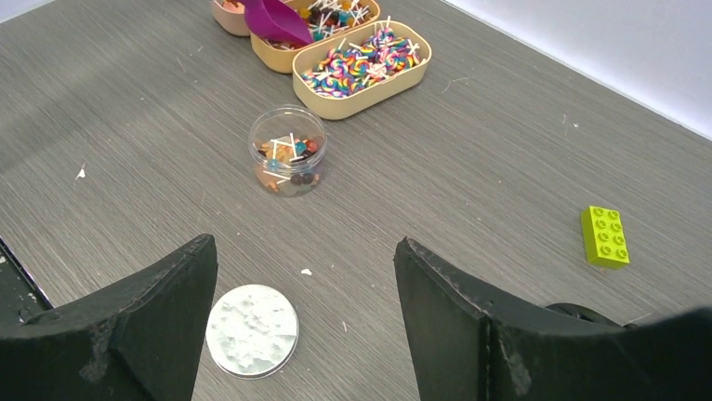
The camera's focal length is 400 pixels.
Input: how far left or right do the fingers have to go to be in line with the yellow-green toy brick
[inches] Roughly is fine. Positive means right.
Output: +12
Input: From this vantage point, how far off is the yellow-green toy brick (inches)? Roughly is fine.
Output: 16
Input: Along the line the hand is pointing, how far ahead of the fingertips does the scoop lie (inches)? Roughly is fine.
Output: 16
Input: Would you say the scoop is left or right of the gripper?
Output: left
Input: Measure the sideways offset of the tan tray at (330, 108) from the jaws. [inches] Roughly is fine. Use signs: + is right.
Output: +1
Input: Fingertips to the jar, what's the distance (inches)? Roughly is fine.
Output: 13
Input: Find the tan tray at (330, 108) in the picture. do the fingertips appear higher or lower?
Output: lower
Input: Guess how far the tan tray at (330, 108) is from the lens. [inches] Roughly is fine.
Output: 19
